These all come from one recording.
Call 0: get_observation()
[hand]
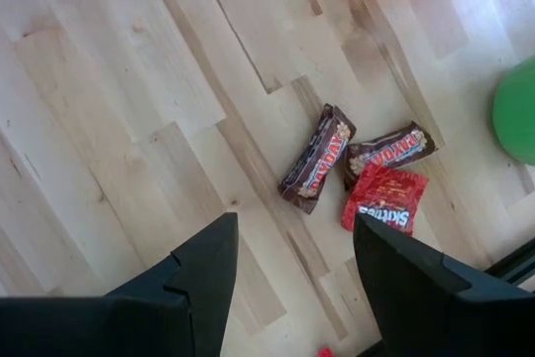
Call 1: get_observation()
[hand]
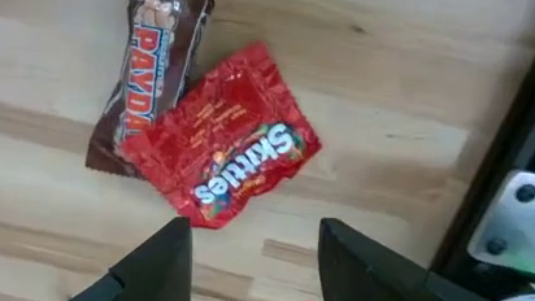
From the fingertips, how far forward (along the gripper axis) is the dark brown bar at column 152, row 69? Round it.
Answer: Ignoring sideways offset, the dark brown bar at column 152, row 69 is ahead of the fingertips along the tool axis by 9 cm.
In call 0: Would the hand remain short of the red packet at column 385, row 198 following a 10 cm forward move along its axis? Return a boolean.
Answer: True
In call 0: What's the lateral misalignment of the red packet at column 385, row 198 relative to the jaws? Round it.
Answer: Measured sideways from the fingers, the position of the red packet at column 385, row 198 is 10 cm to the right.
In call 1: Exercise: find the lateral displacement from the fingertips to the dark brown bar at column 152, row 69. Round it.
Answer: The lateral move that lines the hand up with the dark brown bar at column 152, row 69 is 4 cm to the left.
